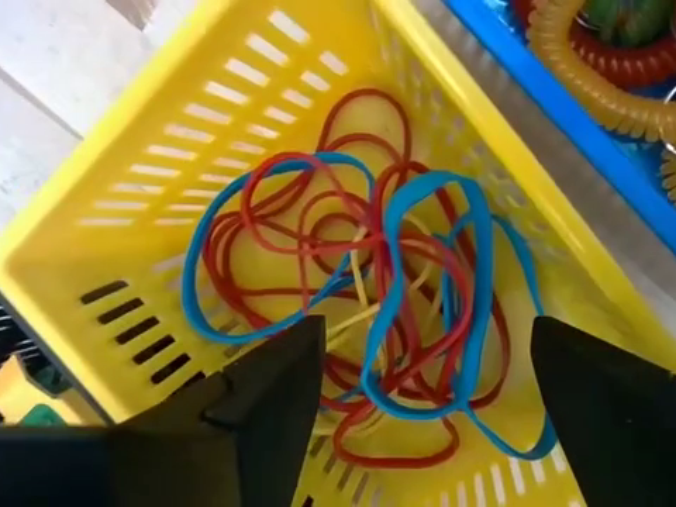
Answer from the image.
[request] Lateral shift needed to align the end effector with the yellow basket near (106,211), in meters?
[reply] Left 0.083 meters.
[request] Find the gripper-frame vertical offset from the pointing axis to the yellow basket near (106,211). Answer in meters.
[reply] Up 0.025 meters.
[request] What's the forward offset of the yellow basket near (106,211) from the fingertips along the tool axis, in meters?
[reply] Roughly 0.017 meters.
